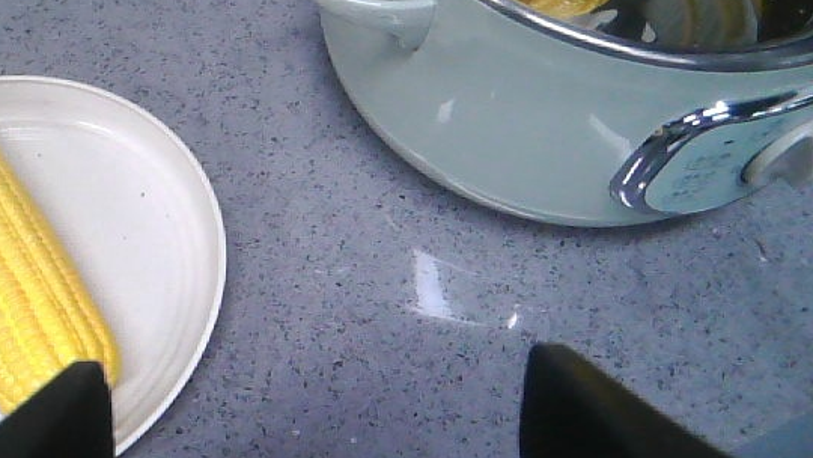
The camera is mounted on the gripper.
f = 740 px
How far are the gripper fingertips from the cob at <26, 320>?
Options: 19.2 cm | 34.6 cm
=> 19.2 cm
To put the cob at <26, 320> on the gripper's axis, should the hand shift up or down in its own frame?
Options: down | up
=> down
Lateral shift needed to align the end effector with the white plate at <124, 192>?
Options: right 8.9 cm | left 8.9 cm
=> left 8.9 cm
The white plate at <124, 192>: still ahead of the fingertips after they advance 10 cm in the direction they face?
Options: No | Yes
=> Yes
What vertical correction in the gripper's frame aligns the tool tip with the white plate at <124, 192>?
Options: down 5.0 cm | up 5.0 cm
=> down 5.0 cm
